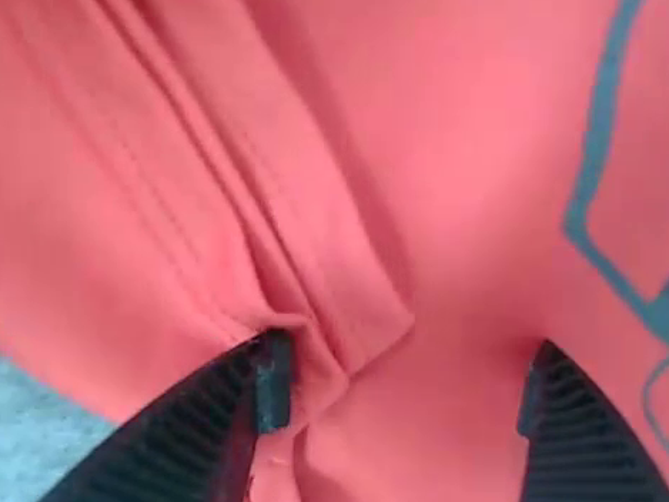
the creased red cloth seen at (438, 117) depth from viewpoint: 0.11 meters
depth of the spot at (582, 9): 0.10 meters
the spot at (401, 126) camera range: 0.11 meters
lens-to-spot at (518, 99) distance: 0.11 meters
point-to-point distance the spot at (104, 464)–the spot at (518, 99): 0.08 meters
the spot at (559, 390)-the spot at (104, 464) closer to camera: the spot at (104, 464)
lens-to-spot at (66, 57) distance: 0.10 meters
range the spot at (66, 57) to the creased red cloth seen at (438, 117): 0.06 meters
